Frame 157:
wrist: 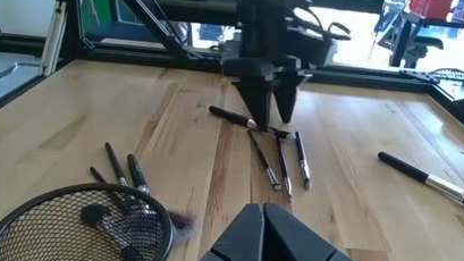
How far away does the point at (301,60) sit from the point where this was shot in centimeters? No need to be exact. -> 50
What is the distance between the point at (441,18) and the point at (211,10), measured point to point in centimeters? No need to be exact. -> 173
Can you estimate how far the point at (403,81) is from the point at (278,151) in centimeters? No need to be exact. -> 42
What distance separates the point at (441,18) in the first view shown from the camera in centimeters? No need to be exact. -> 220
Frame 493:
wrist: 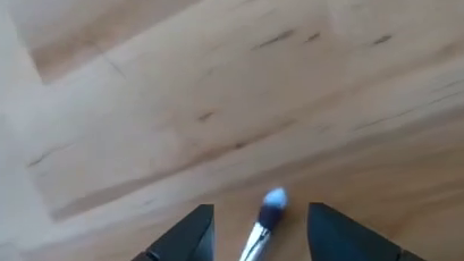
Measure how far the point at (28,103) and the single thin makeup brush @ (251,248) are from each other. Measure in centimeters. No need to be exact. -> 9
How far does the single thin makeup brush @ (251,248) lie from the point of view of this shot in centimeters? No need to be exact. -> 12
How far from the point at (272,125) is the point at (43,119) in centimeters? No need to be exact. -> 8
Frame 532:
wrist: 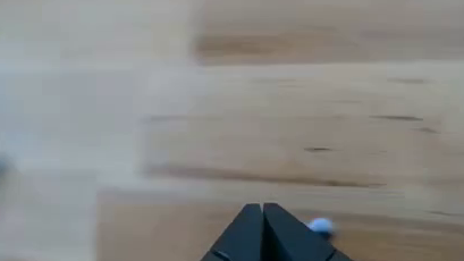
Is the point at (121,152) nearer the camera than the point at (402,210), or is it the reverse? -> point at (402,210)
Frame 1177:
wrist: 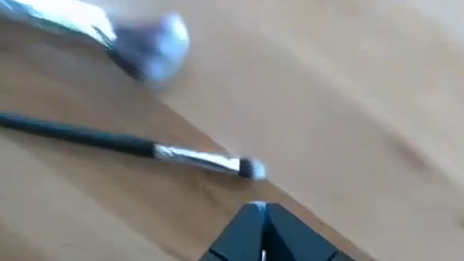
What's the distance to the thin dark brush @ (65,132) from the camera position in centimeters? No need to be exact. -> 13
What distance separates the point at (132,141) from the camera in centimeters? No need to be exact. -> 13
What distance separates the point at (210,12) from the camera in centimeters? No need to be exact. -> 14
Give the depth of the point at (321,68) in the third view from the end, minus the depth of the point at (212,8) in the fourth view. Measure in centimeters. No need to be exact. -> -3
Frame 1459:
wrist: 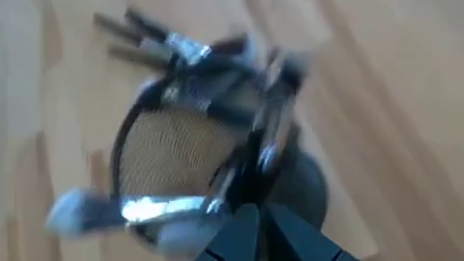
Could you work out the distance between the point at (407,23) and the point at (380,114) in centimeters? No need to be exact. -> 7
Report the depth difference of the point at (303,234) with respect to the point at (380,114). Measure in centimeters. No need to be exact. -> -15
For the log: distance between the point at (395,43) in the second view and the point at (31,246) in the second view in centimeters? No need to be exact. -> 15
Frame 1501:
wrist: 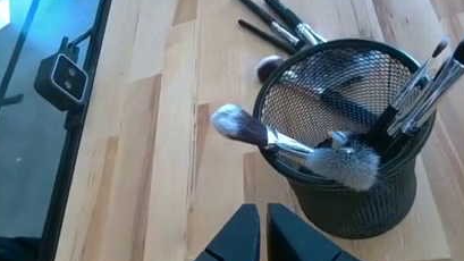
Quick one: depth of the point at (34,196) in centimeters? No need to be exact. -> 156
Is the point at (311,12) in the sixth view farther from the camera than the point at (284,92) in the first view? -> Nope.
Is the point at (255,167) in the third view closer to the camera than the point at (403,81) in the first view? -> Yep.
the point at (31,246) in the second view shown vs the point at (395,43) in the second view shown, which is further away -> point at (31,246) in the second view shown
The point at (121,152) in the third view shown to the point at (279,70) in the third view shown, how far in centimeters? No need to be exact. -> 8
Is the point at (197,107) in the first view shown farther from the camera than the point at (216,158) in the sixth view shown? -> Yep.
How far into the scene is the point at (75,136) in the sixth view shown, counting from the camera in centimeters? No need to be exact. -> 40
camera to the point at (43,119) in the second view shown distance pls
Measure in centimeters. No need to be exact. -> 13
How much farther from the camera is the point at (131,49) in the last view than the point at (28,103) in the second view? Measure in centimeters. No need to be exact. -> 31
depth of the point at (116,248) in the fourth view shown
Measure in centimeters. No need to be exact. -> 13
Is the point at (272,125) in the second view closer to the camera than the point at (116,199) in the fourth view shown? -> Yep.
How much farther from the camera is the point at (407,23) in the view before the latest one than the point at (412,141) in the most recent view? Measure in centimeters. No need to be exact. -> 8
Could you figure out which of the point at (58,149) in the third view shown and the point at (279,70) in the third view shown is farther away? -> point at (58,149) in the third view shown
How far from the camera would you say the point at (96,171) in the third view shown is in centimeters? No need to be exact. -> 17
